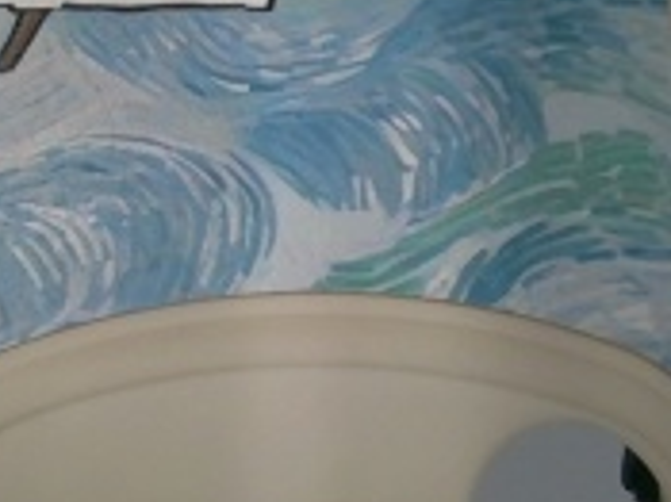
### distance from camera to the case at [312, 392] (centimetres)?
6.8 cm

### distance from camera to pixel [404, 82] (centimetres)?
7.7 cm

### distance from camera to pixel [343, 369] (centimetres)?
6.9 cm

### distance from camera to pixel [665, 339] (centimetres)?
7.4 cm

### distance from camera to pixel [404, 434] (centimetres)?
6.8 cm

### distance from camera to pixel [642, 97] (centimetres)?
8.0 cm

